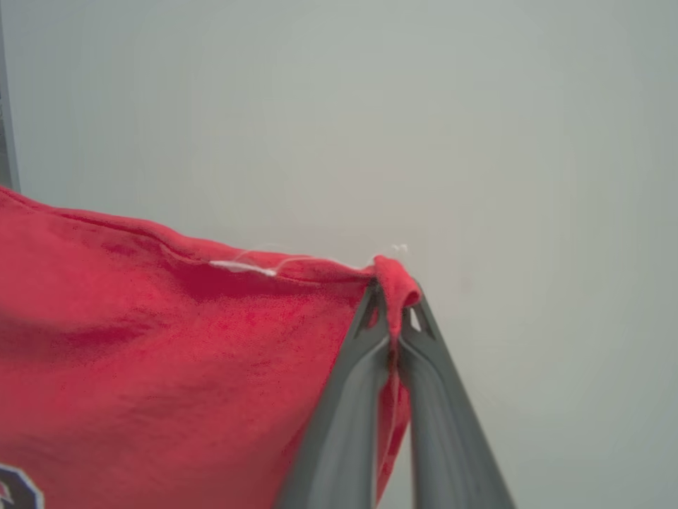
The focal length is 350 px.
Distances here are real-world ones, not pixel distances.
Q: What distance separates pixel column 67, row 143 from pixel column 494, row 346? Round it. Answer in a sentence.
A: Pixel column 494, row 346 lies at a distance from pixel column 67, row 143 of about 0.65 m.
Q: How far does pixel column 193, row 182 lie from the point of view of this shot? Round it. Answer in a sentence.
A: The estimated depth of pixel column 193, row 182 from the camera is 0.46 m.
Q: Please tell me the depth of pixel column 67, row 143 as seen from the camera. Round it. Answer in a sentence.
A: Pixel column 67, row 143 is at a depth of 0.54 m.
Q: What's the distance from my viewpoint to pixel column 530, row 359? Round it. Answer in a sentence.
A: The range from the camera to pixel column 530, row 359 is 0.36 m.
